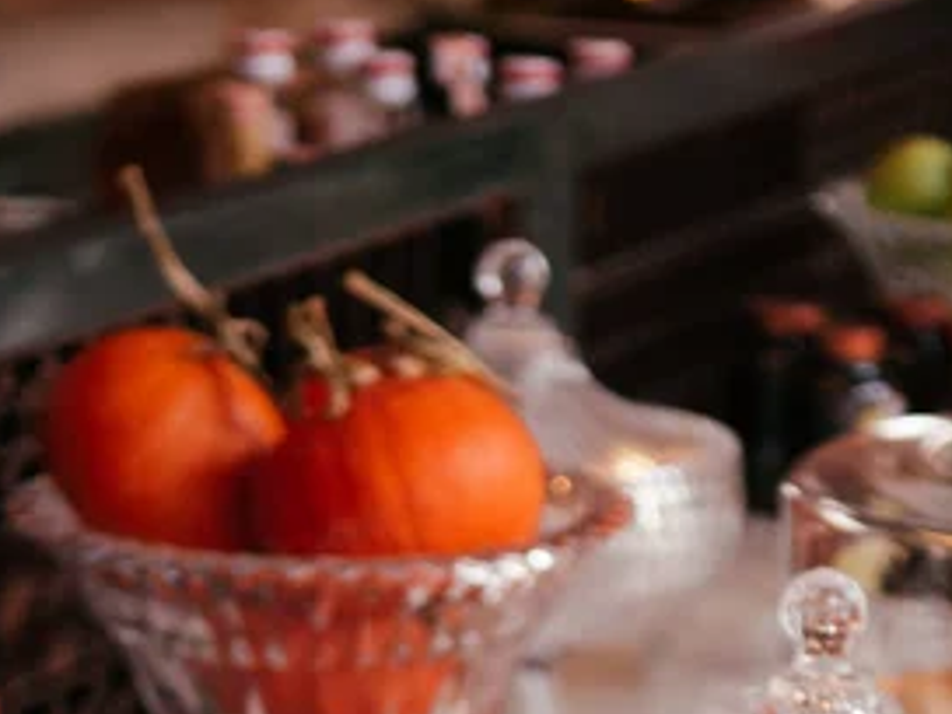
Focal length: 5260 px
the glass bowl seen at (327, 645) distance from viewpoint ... 1.8 m
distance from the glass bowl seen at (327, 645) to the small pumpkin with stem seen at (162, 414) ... 0.1 m
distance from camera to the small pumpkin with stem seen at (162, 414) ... 1.8 m
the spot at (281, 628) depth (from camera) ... 1.8 m
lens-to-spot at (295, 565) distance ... 1.8 m
